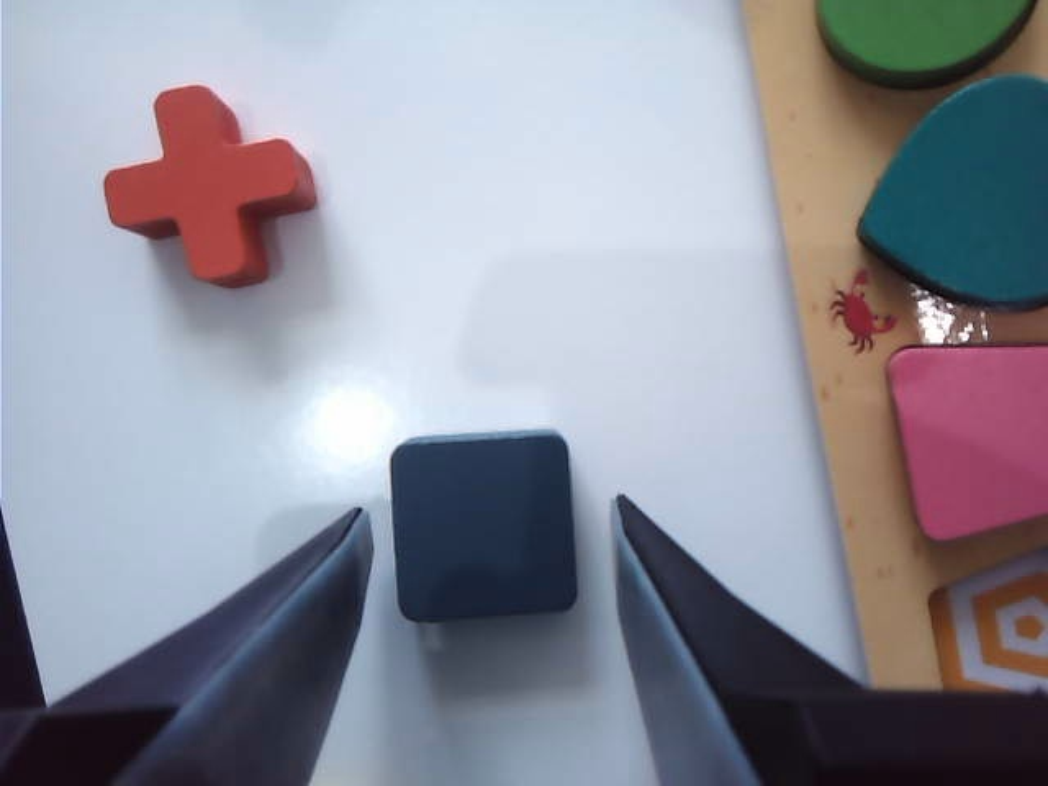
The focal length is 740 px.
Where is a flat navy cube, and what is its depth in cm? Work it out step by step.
Location: (485, 524)
Opposite edges: (477, 435), (489, 616)
Size in the image = sqrt((489 - 477)**2 + (616 - 435)**2) = 181 px
True size ~ 3.5 cm
Depth = focal length * true size / size in the image = 740 * 3.5 / 181 = 14.3 cm
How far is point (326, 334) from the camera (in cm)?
15.7
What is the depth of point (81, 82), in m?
0.156
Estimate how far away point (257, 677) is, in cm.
8.3
